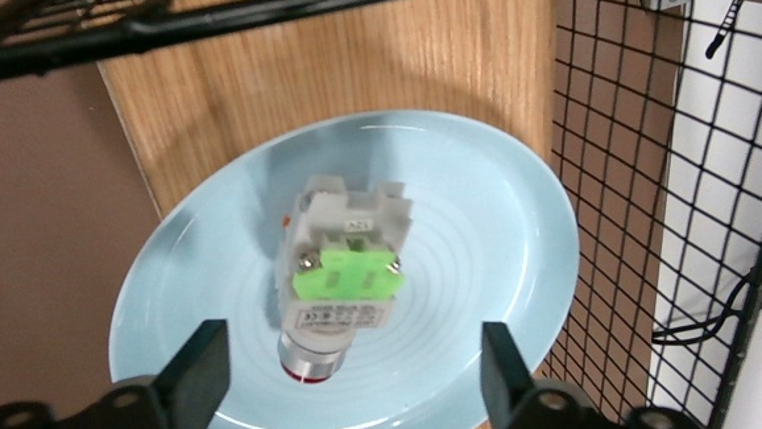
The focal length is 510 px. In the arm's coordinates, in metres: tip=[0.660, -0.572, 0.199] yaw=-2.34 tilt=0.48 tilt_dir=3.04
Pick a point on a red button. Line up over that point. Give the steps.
Red button: pixel (344, 271)
Where the gripper would land: (342, 324)
Error right in the image ≈ 0.002 m
Error up in the image ≈ 0.024 m
Image right, in the arm's axes = (cos(yaw), sin(yaw)) = (cos(-2.34), sin(-2.34)) = (-0.696, -0.718)
Image up, in the arm's axes = (-sin(yaw), cos(yaw)) = (0.718, -0.696)
Move = error right × image right + error up × image up = 0.002 × (-0.696, -0.718) + 0.024 × (0.718, -0.696) = (0.016, -0.018) m
Goal = tip + move = (0.660, -0.572) + (0.016, -0.018) = (0.676, -0.590) m
Distance to move = √(0.016² + (-0.018)²) = 0.024 m
Lined up before moving (within 0.02 m)? 0.024 ≥ 0.02, so no
